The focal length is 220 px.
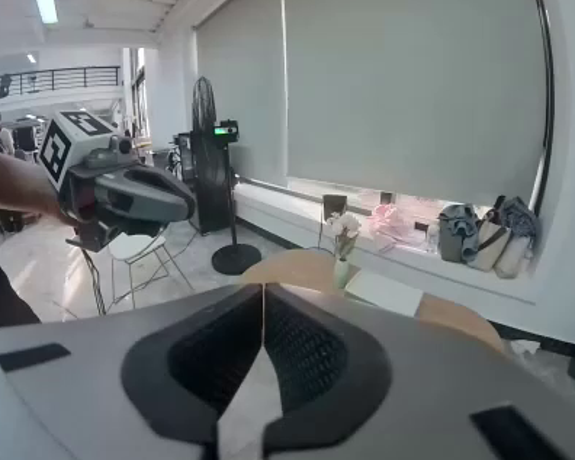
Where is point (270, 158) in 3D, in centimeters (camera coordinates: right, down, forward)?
(-15.9, -69.0, 205.6)

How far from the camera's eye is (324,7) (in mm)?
1087

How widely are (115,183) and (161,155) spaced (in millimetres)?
2962

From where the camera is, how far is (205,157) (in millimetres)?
1860

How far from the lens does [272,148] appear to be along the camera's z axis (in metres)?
1.988

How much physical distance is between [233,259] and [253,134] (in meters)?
1.261

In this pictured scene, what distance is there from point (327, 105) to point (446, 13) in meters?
0.994

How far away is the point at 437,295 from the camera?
1.215 metres

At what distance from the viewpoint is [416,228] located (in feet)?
4.702

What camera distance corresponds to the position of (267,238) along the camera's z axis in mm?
2189

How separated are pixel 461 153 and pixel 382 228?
2.136ft

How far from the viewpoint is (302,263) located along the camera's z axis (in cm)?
107.2

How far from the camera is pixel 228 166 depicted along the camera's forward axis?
1530mm

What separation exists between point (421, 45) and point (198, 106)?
154.1cm

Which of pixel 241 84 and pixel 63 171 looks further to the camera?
pixel 241 84

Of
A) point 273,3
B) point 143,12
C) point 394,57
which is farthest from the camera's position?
point 143,12

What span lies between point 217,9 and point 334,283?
10.315ft

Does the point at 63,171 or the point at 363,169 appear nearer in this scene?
the point at 63,171

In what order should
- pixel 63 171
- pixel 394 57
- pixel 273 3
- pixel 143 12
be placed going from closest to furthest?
pixel 63 171 < pixel 394 57 < pixel 273 3 < pixel 143 12

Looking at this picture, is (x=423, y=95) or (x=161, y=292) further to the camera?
(x=161, y=292)

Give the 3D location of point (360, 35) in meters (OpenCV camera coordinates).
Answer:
(0.530, -1.243, 1.061)

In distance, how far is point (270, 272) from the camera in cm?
101.9

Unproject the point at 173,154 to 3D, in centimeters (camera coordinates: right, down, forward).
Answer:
(-147.3, -92.6, 247.6)
